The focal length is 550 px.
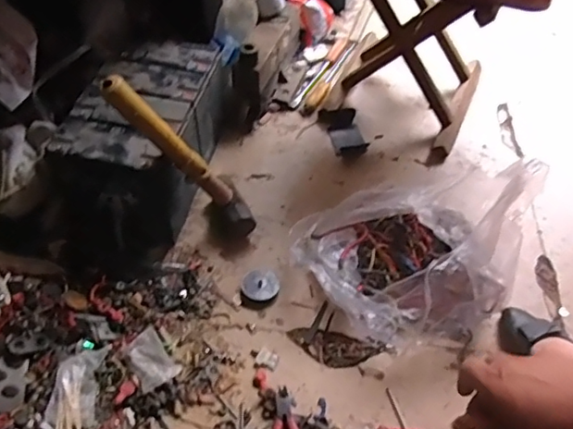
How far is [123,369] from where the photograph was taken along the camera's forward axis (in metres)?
0.729

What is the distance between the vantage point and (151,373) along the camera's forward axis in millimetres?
719

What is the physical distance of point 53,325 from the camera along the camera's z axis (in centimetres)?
74.3

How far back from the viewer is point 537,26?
1339 mm

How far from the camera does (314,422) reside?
0.700 m

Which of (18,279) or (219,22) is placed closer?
(18,279)

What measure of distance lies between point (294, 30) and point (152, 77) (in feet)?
1.296

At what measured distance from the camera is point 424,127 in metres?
1.095

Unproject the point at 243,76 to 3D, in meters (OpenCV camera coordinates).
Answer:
(-0.080, -0.260, 1.026)

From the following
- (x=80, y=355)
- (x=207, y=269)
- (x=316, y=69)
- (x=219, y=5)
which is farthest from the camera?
(x=316, y=69)

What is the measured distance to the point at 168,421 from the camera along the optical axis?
0.701 metres

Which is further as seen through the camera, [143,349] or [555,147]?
[555,147]

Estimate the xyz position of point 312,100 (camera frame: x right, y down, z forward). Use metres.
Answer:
(0.052, -0.230, 1.096)

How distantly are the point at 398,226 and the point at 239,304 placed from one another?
10.61 inches

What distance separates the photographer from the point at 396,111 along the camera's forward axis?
111.7 centimetres

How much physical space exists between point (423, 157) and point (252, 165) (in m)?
0.317

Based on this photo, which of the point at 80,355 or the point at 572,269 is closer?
the point at 80,355

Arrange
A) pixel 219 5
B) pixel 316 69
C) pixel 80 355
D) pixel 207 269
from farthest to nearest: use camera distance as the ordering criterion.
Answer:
pixel 316 69, pixel 219 5, pixel 207 269, pixel 80 355

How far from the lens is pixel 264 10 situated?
3.472 feet

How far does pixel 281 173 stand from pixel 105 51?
0.371 m

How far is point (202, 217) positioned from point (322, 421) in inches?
15.20

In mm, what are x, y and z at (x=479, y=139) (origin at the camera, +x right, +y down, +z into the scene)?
(377, -148, 1070)

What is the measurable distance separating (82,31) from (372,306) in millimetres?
644
